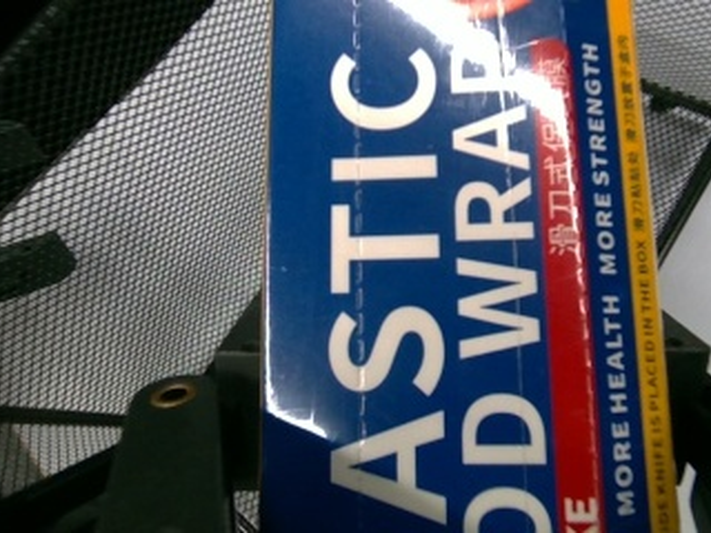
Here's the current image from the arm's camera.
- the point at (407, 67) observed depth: 6.1 centimetres
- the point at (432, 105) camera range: 6.0 centimetres
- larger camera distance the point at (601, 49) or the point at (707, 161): The point at (707, 161)
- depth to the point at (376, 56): 6.1 centimetres
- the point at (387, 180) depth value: 5.9 centimetres
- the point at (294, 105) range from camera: 6.2 centimetres
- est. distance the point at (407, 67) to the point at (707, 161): 16.9 centimetres
